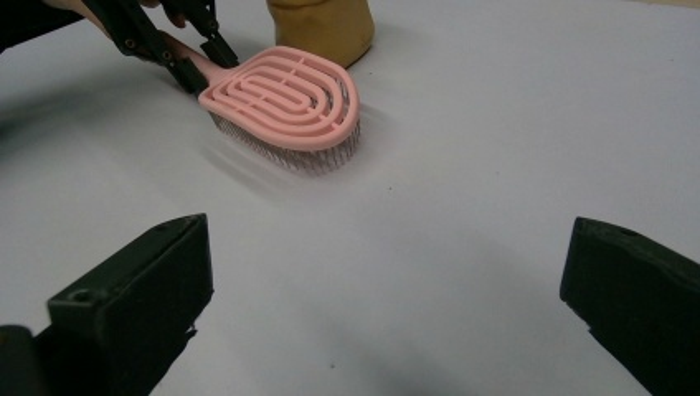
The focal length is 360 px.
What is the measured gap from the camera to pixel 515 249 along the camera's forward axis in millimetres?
171

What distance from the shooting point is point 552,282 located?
0.516 feet

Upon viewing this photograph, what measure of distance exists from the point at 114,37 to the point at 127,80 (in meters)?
0.124

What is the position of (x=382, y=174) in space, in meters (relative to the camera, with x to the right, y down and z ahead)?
(0.020, -0.014, 0.216)

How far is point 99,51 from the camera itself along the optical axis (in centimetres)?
40.4

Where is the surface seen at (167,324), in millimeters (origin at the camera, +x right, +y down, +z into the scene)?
(-36, 25, 70)

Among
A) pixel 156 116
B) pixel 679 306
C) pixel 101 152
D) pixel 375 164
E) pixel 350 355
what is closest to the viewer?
pixel 679 306

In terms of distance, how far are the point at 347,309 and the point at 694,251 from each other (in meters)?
0.155

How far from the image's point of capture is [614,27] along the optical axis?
283 mm

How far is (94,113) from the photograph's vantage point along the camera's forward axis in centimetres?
31.7

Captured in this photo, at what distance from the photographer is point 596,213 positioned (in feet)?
0.579

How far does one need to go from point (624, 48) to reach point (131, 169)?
369 mm

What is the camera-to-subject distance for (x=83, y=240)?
8.56 inches

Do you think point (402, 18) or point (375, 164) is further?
point (402, 18)

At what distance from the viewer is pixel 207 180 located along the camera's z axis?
0.236 metres

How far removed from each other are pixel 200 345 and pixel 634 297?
0.532 feet
